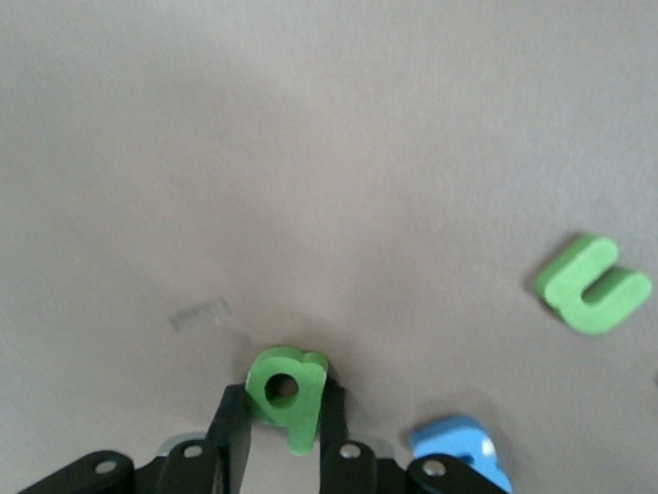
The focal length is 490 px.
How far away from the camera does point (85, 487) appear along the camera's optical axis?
10.1 centimetres

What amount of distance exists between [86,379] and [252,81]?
0.365 feet

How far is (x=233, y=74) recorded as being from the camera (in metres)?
0.141

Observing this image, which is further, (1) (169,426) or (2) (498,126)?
(1) (169,426)

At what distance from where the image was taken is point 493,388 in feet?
0.508

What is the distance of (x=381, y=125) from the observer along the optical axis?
0.142 meters

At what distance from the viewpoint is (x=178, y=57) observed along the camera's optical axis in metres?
0.141

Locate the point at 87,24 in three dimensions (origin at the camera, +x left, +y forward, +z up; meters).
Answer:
(0.070, 0.140, 0.065)

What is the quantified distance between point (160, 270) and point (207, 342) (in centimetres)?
2.7

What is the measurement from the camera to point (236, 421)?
13.7cm

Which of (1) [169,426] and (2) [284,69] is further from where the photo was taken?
(1) [169,426]

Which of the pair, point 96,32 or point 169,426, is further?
point 169,426

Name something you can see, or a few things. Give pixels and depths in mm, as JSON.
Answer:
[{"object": "blue letter", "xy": [456, 444], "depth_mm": 151}, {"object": "small green letter", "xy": [288, 395], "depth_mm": 157}]

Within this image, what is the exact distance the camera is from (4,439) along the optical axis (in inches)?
6.49

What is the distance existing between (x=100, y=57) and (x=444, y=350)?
0.137 m

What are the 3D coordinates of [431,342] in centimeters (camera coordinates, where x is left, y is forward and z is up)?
(-3.2, 15.3, -3.0)

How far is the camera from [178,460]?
114 mm

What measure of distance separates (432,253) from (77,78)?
11.8 centimetres
